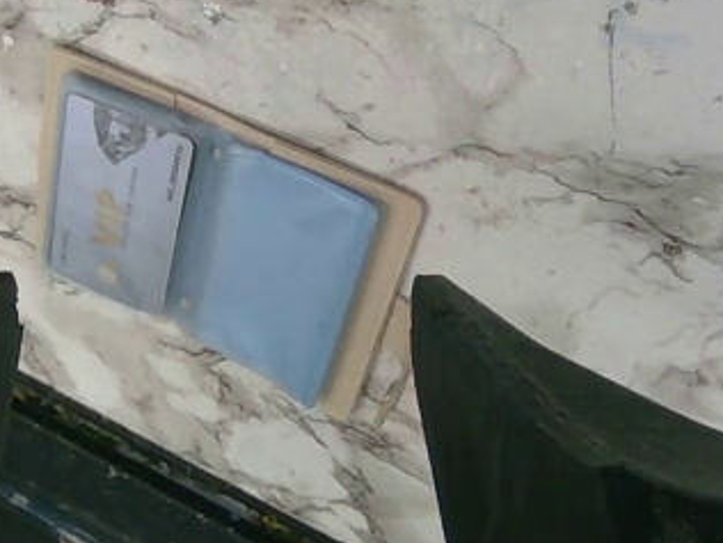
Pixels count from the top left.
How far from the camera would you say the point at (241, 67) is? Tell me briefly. Relative to the camera, the point at (241, 67) sits at a depth of 12.4 in.
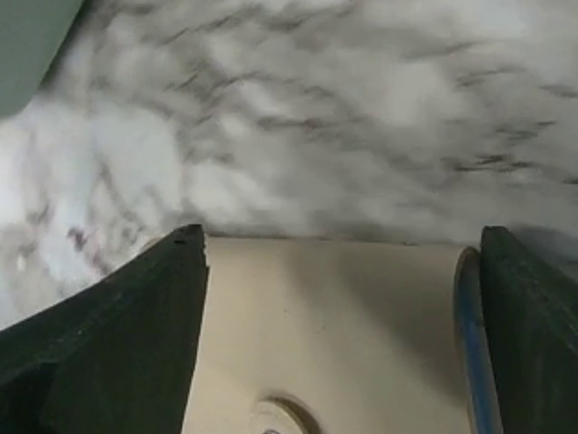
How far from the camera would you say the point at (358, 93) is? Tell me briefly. Relative to the camera, the point at (358, 93) sits at a depth of 6.4 in.
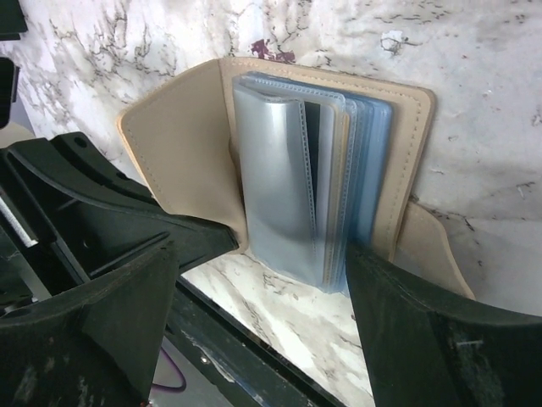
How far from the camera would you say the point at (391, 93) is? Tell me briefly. Relative to the camera, the point at (391, 93) sits at a depth of 4.5 in.
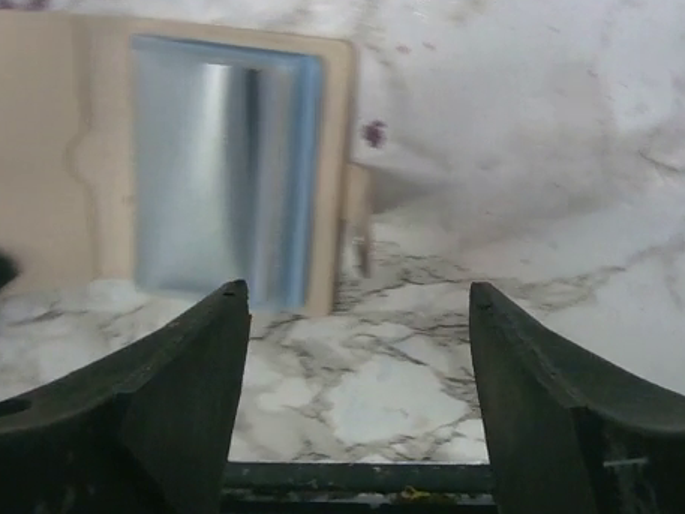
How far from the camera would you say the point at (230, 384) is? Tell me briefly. Relative to the camera, the point at (230, 384) sits at a depth of 5.4 in.
